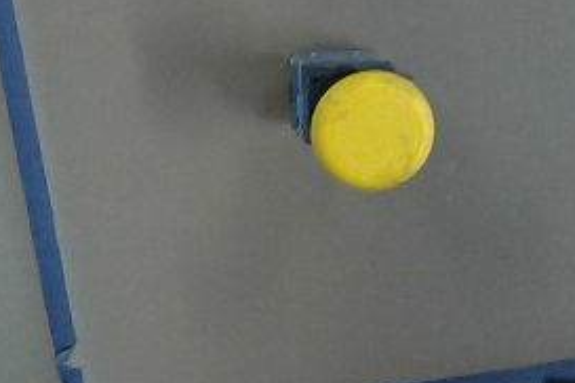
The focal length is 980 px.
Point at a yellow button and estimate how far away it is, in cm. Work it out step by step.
Pixel: (373, 127)
Edge pixels: (331, 87), (416, 172)
Size in pixels = sqrt((416 - 331)**2 + (172 - 87)**2) = 120 px
Real size ~ 3.8 cm
Distance from the camera = focal length * real size / size in pixels = 980 * 3.8 / 120 = 31.0 cm
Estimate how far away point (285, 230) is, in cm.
39.4
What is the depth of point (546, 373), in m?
0.402
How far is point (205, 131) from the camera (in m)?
0.387
